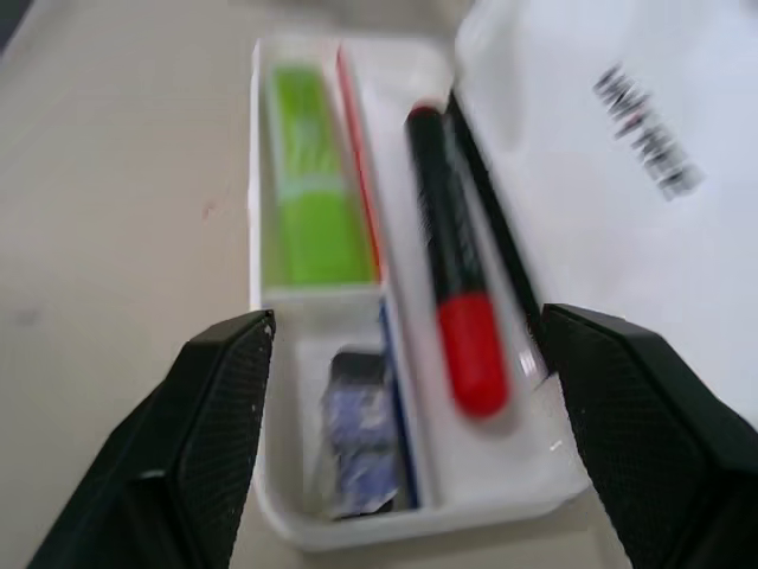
The breadth of the red marker at pixel 467,323 is about 1.6 centimeters.
Straight-line distance, the red marker at pixel 467,323 to the green highlighter at pixel 322,230: 5.6 centimeters.
